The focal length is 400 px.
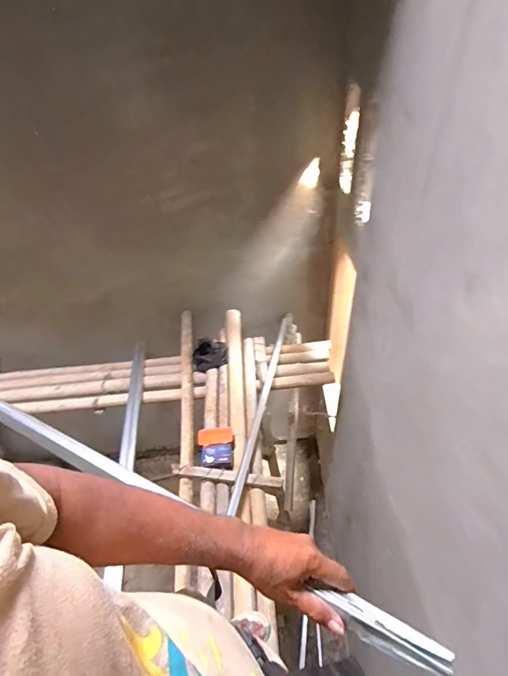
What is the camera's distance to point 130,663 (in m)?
0.220

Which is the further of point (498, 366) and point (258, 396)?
point (258, 396)

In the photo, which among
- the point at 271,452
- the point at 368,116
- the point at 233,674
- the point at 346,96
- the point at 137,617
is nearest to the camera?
the point at 137,617

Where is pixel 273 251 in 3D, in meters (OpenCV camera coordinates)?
(0.120, -0.530, 2.421)

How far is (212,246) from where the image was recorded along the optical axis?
242.3 cm

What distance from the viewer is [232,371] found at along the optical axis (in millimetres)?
2076

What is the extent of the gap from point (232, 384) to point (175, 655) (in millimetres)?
1745

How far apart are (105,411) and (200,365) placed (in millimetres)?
584

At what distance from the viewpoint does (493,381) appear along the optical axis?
0.720 metres

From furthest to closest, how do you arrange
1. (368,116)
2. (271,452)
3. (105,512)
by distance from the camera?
1. (271,452)
2. (368,116)
3. (105,512)

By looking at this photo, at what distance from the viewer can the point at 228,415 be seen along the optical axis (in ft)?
6.089

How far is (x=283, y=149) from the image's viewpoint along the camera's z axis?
205.9 cm

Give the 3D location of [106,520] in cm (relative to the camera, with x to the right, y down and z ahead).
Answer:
(-15.1, 18.7, 40.6)

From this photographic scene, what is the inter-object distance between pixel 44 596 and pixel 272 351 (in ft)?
6.702

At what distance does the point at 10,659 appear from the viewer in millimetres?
172

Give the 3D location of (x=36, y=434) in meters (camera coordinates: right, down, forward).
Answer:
(-0.454, 0.202, 0.827)

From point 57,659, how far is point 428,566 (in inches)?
42.41

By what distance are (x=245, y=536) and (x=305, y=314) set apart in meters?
2.171

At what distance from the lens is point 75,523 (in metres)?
0.390

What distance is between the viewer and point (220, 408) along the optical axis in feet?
6.285

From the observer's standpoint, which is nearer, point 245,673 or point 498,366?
point 245,673

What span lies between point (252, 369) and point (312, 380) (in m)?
0.321

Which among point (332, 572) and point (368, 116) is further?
point (368, 116)
